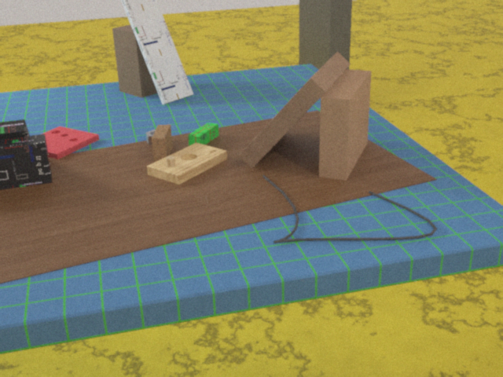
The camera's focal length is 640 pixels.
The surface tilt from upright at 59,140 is 88°.
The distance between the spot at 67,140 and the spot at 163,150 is 0.16 metres.
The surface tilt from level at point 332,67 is 41°.
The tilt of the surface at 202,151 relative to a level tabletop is 0°.
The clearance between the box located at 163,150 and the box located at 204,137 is 0.02 metres.
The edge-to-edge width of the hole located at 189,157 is 0.02 metres.
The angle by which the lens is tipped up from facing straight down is 64°.
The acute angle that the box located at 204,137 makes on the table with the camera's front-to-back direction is 27°.
